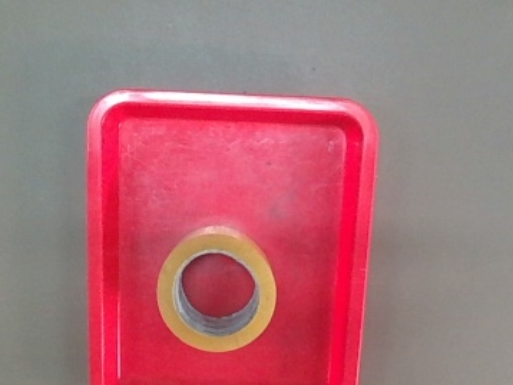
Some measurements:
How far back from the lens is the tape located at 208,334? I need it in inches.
20.4 in
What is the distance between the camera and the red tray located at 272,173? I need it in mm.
538 mm
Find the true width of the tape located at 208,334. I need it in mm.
108 mm
